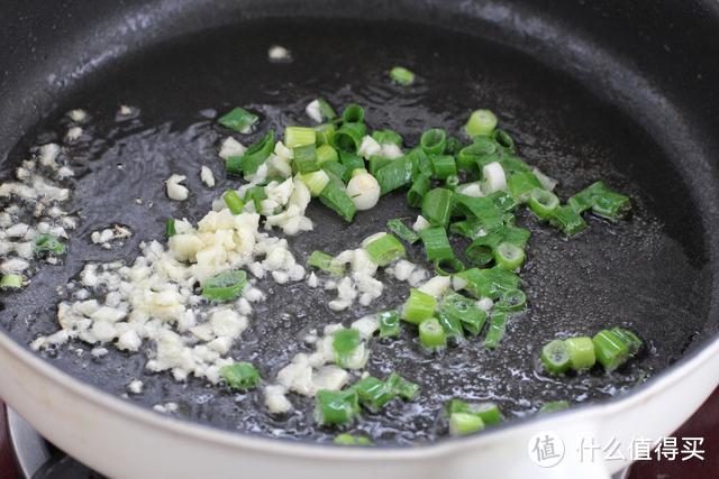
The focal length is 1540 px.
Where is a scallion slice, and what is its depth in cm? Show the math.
Location: (252, 156)
Edges: (228, 174), (273, 139)
Span in pixels = √((273 − 228)² + (174 − 139)²) = 57 px
Real span ≈ 1.9 cm
Depth = focal length × real span / span in pixels = 1540 × 1.9 / 57 = 51.3 cm
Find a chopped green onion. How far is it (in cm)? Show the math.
Location: (489, 282)
Edges: (456, 275), (518, 283)
Span in pixels = √((518 − 456)² + (283 − 275)²) = 63 px
Real span ≈ 2.0 cm
Depth = focal length × real span / span in pixels = 1540 × 2.0 / 63 = 48.9 cm
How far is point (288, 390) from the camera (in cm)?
45.7
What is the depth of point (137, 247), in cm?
49.9
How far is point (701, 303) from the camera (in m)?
0.497
